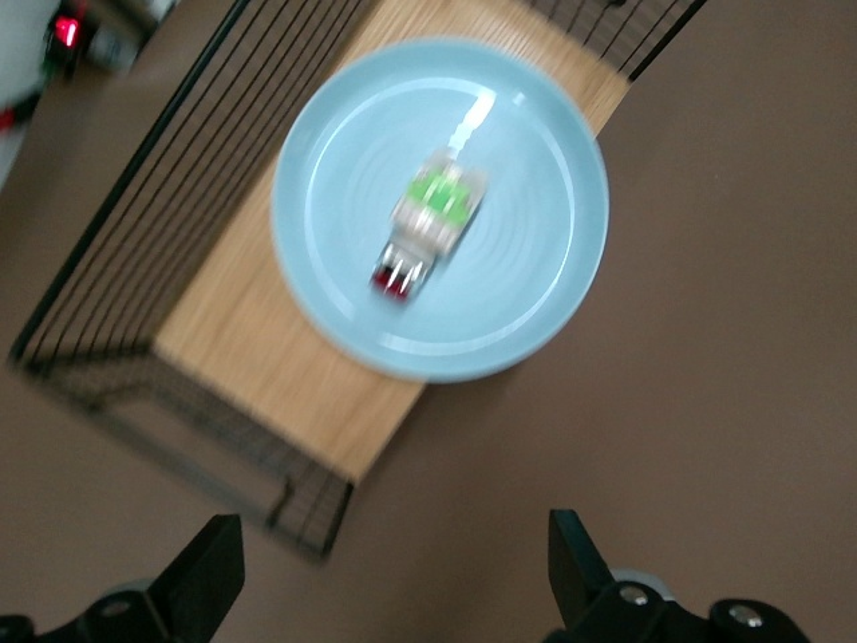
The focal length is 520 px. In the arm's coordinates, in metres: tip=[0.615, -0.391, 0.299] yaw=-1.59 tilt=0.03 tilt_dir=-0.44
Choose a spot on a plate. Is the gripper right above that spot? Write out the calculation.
Plate: pixel (518, 273)
Where the gripper would land: (417, 376)
Gap right in the picture: about 0.064 m
Gap up in the picture: about 0.084 m
Picture right, in the arm's axes = (cos(yaw), sin(yaw)) = (cos(-1.59), sin(-1.59)) = (-0.019, -1.000)
Picture up, in the arm's axes = (-sin(yaw), cos(yaw)) = (1.000, -0.019)
Move = gap right * picture right + gap up * picture up = 0.064 * (-0.019, -1.000) + 0.084 * (1.000, -0.019) = (0.083, -0.066) m
Target = tip + move = (0.615, -0.391) + (0.083, -0.066) = (0.698, -0.457) m
Length of the move = sqrt(0.083^2 + (-0.066)^2) = 0.106 m
Lined up (within 0.02 m)? 0.106 >= 0.02, so no
